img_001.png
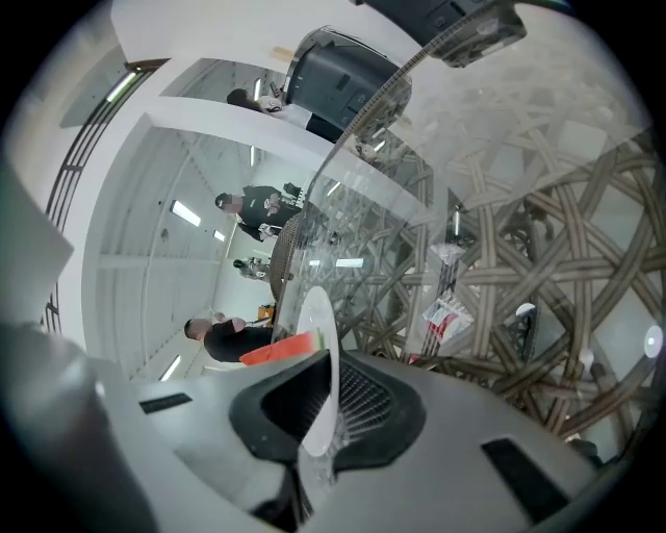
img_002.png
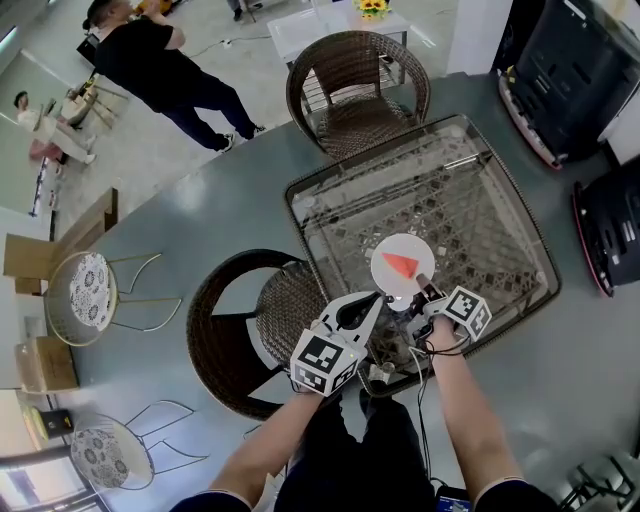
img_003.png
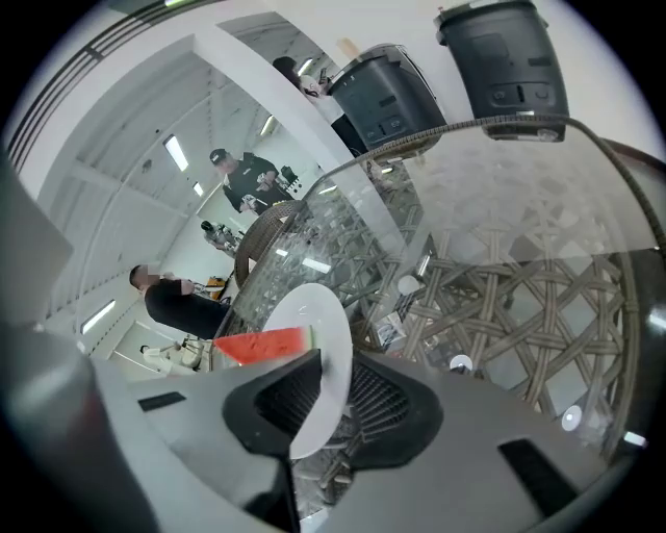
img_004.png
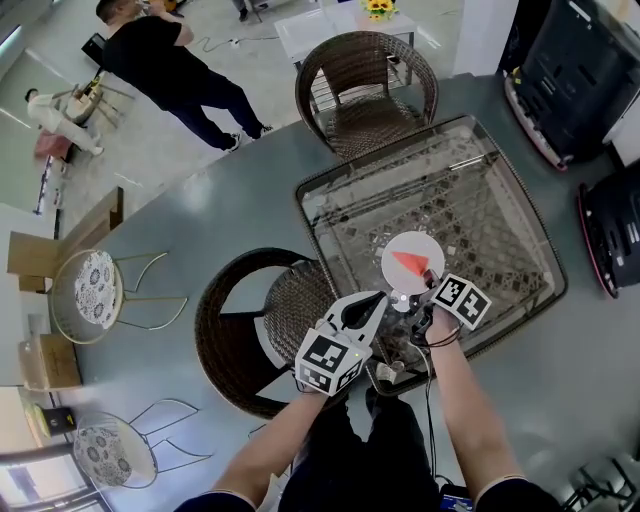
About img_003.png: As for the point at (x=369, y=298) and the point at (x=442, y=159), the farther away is the point at (x=442, y=159).
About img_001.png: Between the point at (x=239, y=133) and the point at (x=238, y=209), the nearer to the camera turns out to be the point at (x=239, y=133).
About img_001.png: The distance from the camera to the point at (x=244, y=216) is 1453 mm.
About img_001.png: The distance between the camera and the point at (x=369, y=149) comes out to 186 mm.
